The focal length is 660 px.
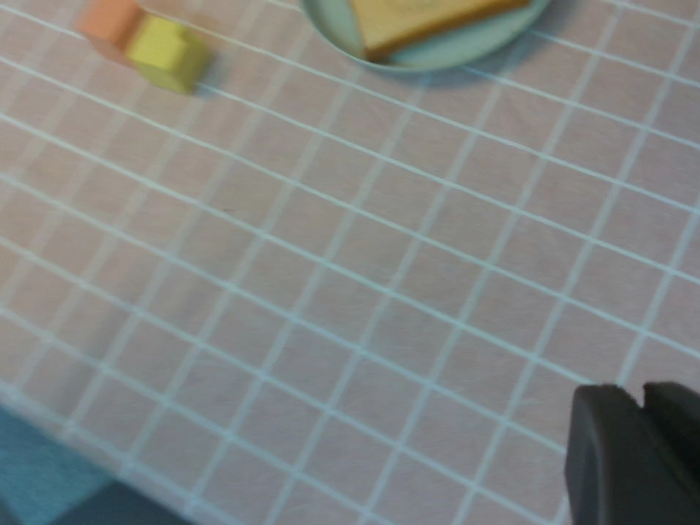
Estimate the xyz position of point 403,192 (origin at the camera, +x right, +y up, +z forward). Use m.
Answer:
(0.035, 0.045, 0.427)

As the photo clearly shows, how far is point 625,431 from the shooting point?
0.092 metres

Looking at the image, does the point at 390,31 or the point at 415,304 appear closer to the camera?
the point at 415,304

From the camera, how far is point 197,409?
1.348 feet

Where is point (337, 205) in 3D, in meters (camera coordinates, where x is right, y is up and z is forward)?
(-0.008, 0.037, 0.433)

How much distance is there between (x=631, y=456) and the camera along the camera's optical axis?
0.087m

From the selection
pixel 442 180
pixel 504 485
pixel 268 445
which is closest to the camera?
pixel 504 485

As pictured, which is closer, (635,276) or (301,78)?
(635,276)

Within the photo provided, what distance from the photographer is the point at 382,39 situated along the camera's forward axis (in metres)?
0.441

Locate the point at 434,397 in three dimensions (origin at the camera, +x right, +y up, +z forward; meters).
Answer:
(0.050, -0.079, 0.386)

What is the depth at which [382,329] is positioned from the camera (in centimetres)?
40.3

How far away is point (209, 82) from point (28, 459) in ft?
3.322

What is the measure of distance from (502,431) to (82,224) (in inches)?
12.24

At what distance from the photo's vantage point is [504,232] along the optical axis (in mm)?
406

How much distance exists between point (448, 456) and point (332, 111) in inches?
9.34

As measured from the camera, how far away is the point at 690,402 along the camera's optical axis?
9.7cm

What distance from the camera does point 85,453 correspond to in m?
0.417

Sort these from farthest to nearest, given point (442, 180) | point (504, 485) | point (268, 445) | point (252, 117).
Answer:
point (252, 117)
point (442, 180)
point (268, 445)
point (504, 485)

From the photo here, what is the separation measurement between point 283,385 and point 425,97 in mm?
211

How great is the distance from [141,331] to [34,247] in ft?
0.343

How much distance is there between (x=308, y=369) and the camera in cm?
40.5

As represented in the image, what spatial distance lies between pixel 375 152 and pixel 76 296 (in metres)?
0.221

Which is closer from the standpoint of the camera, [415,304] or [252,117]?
[415,304]
